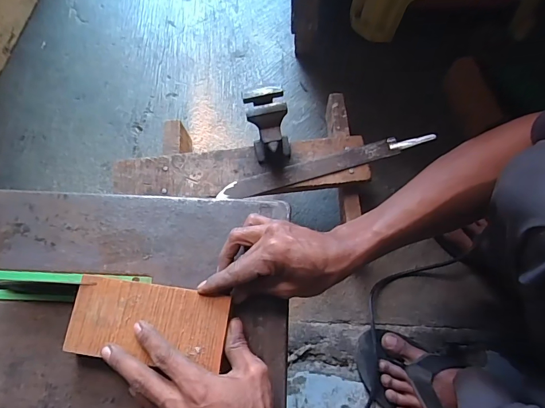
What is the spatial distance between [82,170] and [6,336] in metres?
0.38

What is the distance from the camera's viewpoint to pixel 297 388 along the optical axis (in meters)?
0.60

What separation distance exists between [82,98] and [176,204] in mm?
454

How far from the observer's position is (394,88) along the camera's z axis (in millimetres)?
741

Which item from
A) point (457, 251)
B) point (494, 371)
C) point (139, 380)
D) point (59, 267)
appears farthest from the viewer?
point (457, 251)

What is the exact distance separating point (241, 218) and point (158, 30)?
56.5 centimetres

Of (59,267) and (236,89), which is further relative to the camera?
(236,89)

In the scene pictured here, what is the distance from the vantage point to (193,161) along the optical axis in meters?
0.60

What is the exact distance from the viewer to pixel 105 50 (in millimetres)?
785

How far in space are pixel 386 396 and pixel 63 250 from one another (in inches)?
19.83

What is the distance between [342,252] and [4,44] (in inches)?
32.37

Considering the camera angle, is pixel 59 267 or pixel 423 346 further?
pixel 423 346

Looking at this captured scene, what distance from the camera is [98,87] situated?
2.491 feet

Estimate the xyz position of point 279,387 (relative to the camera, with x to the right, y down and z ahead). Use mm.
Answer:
(7, 191, 387)

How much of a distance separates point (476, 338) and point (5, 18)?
106.8cm

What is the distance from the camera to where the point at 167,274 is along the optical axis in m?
0.42

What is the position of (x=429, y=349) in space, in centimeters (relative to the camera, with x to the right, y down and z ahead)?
(25.9, 24.0, 61.5)

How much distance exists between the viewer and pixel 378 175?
2.286ft

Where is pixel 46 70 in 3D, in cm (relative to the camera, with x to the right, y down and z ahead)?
(-46.1, -27.4, 76.2)

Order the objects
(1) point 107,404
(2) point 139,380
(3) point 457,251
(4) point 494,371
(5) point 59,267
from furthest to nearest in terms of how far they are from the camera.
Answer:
(3) point 457,251, (4) point 494,371, (5) point 59,267, (1) point 107,404, (2) point 139,380

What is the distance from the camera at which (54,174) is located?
716 millimetres

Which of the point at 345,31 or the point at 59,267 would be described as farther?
the point at 345,31

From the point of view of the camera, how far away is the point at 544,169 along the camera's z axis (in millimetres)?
297
